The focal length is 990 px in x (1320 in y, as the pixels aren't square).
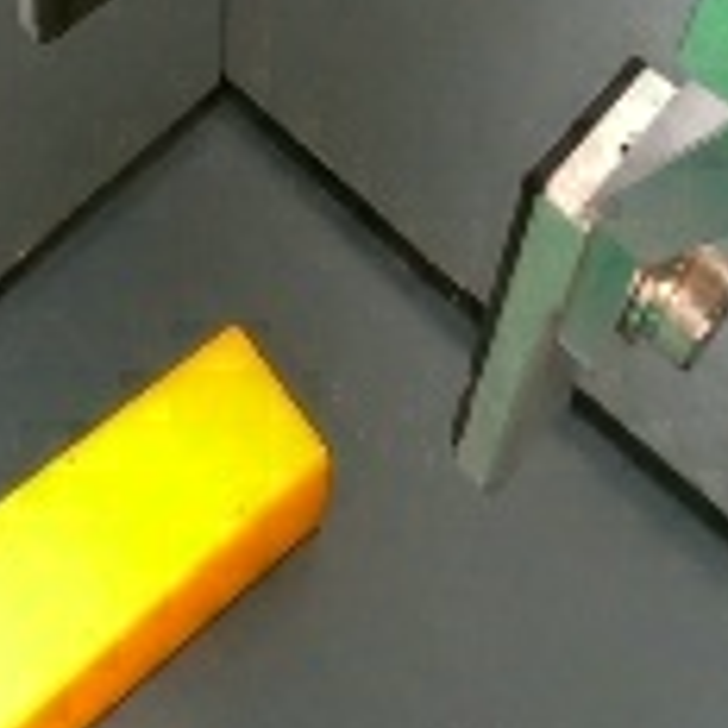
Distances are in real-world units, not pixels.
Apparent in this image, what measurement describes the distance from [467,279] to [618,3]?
0.085 m

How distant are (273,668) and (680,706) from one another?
12.3 centimetres

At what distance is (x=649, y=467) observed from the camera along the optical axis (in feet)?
1.159

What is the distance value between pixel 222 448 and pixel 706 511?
16.5cm

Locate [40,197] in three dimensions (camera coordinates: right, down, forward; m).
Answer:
(-0.120, -0.047, 0.353)

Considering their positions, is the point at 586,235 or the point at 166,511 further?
the point at 166,511

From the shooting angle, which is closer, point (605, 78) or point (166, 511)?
point (166, 511)

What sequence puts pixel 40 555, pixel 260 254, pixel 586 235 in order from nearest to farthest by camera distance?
1. pixel 586 235
2. pixel 40 555
3. pixel 260 254

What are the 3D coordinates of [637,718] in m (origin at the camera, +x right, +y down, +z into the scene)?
(0.080, 0.080, 0.309)

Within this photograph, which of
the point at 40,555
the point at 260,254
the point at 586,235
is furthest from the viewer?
the point at 260,254

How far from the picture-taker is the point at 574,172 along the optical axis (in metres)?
0.112

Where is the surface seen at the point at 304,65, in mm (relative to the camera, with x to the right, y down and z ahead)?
(-24, -89, 392)

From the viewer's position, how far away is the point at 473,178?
1.204ft

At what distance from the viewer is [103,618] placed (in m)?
0.264

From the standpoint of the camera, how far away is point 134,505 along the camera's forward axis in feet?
0.925

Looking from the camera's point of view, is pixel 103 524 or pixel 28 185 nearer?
pixel 103 524

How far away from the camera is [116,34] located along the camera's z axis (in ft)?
1.218

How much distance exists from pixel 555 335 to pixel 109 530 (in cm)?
18.9

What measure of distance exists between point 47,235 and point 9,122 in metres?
0.036

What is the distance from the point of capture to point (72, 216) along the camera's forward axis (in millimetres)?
370

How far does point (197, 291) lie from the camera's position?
0.363m

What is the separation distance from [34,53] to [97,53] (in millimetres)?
26

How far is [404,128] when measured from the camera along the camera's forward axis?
0.376m
